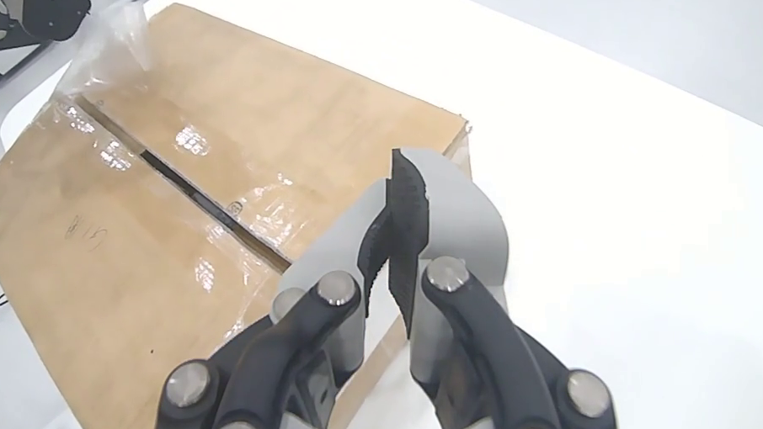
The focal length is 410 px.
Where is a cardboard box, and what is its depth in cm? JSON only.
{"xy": [140, 225], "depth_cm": 24.0}
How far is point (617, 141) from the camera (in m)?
0.37
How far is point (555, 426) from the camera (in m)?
0.06
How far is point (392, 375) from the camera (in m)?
0.32
